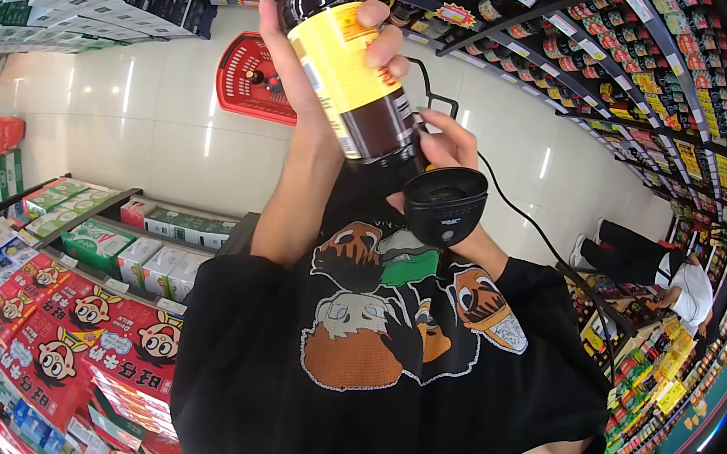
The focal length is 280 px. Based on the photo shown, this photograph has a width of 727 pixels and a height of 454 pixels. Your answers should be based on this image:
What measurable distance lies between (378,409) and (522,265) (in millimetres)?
307

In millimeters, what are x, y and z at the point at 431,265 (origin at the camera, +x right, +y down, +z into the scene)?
(76, 44, 305)

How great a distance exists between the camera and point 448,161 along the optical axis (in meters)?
0.21

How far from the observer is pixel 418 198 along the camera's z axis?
0.21 metres

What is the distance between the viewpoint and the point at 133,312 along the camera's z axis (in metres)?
0.53

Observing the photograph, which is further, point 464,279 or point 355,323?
point 464,279

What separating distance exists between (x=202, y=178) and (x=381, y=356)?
5.150ft

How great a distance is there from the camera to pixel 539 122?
4.099ft

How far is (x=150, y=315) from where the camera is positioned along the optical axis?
550 millimetres

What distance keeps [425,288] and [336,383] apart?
0.13m

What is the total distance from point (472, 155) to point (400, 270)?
0.15 m

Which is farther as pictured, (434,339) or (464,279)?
(464,279)

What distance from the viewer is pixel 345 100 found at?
0.18 meters

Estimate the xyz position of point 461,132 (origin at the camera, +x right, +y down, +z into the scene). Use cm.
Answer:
(8.7, -8.1, 22.4)

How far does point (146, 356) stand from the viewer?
448 mm

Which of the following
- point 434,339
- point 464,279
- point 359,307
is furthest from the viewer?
point 464,279

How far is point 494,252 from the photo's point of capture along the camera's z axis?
0.35 m

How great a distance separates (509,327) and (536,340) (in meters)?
0.04

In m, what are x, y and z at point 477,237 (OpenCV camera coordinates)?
(0.150, 0.015, 0.346)

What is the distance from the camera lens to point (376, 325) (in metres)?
0.24

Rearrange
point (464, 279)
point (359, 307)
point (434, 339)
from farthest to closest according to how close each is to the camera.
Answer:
1. point (464, 279)
2. point (359, 307)
3. point (434, 339)

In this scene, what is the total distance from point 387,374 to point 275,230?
203 mm
